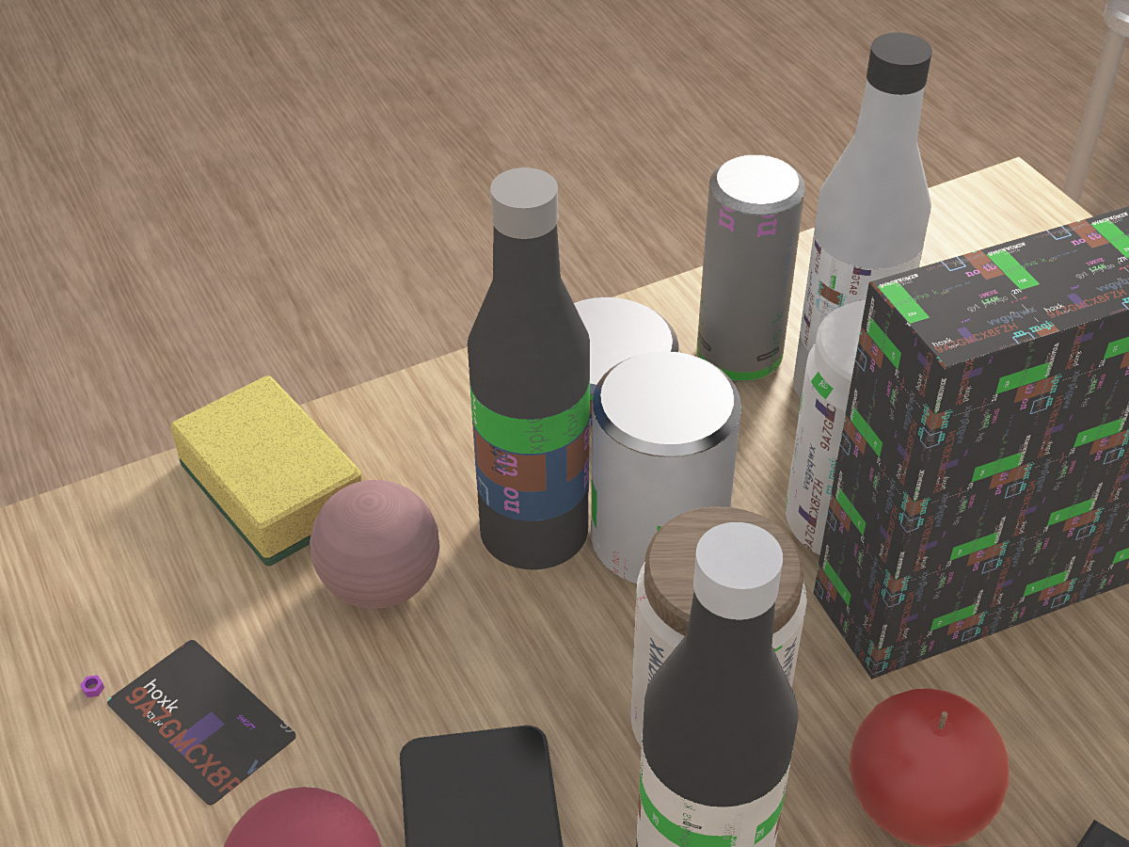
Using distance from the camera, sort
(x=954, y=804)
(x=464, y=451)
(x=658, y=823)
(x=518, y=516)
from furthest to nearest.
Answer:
(x=464, y=451) → (x=518, y=516) → (x=954, y=804) → (x=658, y=823)

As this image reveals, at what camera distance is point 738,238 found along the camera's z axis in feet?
2.749

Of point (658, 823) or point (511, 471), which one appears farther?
point (511, 471)

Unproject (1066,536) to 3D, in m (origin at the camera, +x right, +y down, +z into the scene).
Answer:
(0.247, 0.056, 0.745)

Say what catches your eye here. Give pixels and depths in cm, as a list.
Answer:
- ball (374,544): 75.3 cm
- sponge (263,466): 82.5 cm

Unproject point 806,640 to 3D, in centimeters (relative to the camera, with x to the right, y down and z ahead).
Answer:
(12.5, 11.2, 78.3)

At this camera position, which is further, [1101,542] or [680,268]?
[680,268]

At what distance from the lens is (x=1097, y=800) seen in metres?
0.716

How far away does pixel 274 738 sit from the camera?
2.434 ft

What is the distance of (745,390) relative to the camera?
35.95 inches

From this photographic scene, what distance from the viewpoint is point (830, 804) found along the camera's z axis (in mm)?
716

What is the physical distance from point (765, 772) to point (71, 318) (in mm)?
1912

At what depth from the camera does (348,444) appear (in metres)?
0.883

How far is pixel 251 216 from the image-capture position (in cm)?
245.2

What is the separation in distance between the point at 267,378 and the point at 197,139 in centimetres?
185.0

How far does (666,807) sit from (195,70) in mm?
2406

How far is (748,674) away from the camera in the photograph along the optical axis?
54.9 centimetres

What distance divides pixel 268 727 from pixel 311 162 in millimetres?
1924
